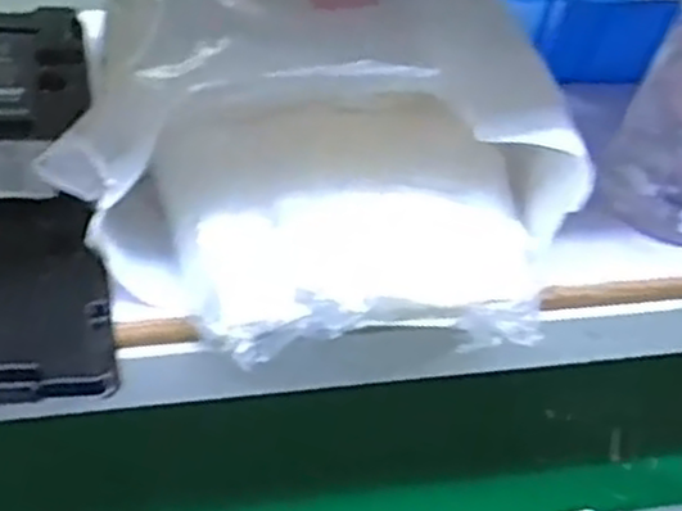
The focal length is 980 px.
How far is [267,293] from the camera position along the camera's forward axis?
44.5 centimetres

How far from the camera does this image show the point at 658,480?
0.732m

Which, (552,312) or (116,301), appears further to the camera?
(552,312)

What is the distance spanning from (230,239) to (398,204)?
8.0 centimetres

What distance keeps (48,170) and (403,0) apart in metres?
0.174

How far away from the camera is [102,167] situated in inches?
16.00

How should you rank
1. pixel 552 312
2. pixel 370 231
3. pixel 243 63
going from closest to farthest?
pixel 243 63 → pixel 370 231 → pixel 552 312

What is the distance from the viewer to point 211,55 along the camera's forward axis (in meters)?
0.413

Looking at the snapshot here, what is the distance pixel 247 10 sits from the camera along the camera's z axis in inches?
17.18

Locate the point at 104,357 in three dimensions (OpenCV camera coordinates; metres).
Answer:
(-0.106, 0.046, 0.431)

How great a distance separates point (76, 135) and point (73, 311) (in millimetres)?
87

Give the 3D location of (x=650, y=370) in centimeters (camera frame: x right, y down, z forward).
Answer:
(22.4, 8.4, 77.0)

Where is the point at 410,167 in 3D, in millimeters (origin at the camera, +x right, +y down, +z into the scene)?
(33, -43, 492)

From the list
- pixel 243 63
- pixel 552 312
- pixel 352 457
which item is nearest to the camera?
pixel 243 63

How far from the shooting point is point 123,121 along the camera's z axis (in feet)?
1.321

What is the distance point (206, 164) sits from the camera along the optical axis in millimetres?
463

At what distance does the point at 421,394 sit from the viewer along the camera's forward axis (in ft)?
2.488

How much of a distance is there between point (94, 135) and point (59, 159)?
1.8 centimetres

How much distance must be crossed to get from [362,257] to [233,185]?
0.069 meters

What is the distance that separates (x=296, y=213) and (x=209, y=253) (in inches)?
1.73

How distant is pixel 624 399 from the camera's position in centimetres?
77.2

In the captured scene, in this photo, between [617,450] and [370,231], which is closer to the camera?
[370,231]
